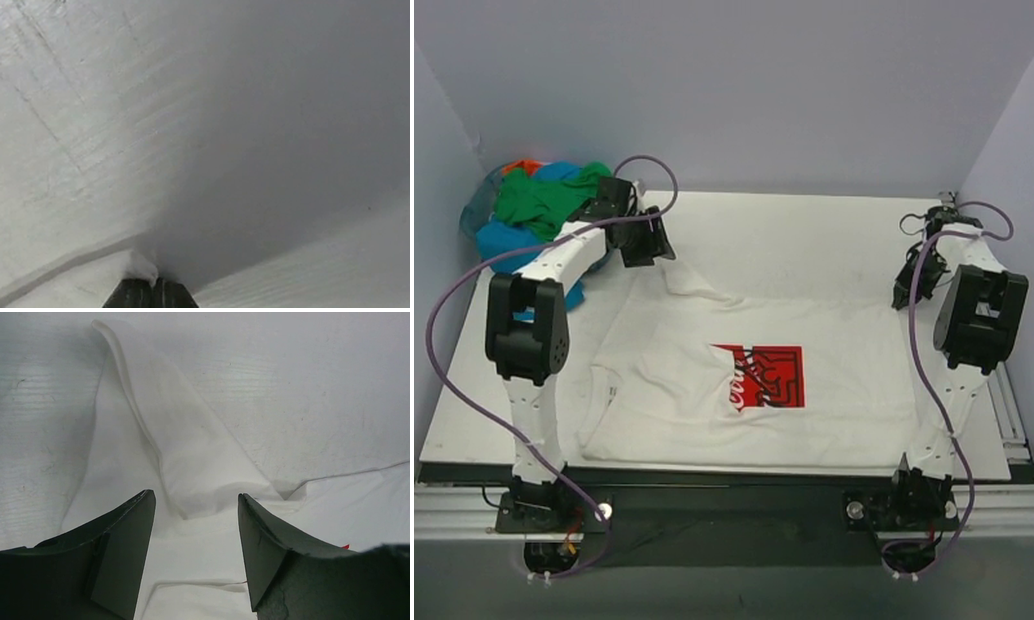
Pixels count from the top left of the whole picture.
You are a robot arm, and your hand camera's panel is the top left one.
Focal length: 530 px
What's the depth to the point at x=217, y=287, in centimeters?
It's about 14.2 cm away.

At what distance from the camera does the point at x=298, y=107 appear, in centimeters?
About 11.0 cm from the camera.

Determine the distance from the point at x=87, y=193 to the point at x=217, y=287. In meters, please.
approx 0.045 m

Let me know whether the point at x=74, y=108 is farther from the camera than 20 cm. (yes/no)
No

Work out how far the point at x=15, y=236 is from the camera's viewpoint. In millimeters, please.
Depth: 133 mm.

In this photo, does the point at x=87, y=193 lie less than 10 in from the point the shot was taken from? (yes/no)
Yes

